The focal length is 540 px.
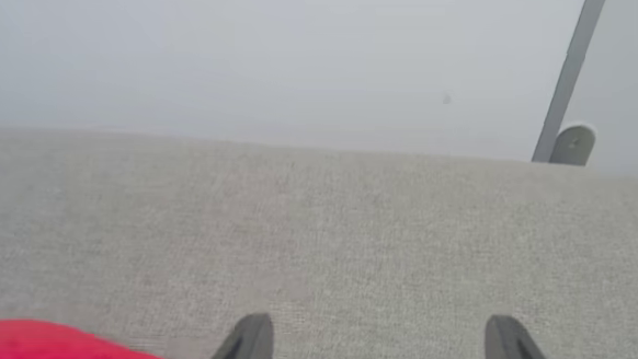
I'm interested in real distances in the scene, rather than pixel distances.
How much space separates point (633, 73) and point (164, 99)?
1.500 feet

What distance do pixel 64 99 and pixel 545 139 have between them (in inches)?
18.59

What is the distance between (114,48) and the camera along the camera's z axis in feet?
1.678

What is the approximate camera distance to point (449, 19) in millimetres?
462

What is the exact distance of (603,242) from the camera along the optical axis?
30.6 cm

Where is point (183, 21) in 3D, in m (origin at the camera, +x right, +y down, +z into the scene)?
(-0.113, -0.133, 0.490)

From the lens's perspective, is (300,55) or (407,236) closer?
(407,236)

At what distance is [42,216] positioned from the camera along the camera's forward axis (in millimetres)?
321

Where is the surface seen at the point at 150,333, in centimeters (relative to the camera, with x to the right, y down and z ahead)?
(-7.9, 7.3, 25.7)

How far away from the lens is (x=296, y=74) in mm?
509

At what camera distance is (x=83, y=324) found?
0.261 metres

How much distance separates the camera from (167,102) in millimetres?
540

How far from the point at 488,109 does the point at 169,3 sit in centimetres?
29.5

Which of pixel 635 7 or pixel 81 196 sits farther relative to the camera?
pixel 635 7

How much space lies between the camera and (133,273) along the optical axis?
0.285 m

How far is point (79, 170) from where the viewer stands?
0.355m

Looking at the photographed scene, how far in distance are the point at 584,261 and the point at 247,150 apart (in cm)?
22.5

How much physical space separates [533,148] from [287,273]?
34.6 cm

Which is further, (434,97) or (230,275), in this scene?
(434,97)

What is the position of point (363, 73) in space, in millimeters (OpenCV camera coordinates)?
(41, -94, 503)

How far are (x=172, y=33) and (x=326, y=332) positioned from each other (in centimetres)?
33.7
